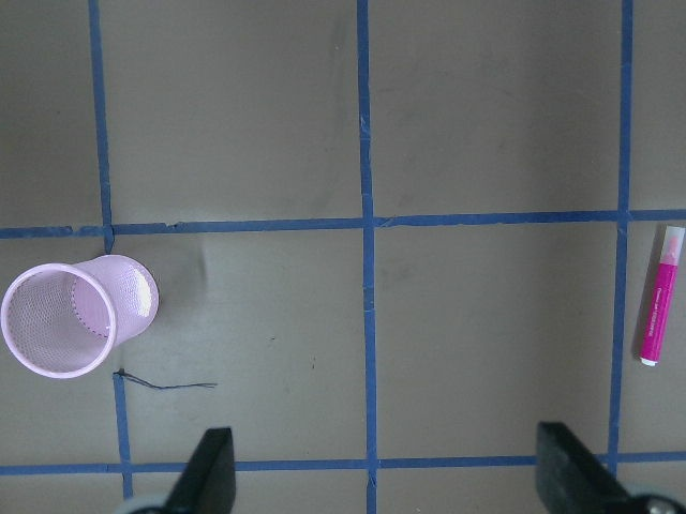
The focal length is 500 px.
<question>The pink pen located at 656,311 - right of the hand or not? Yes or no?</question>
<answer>Yes</answer>
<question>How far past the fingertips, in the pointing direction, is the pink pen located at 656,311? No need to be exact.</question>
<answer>Close to 0.31 metres.</answer>
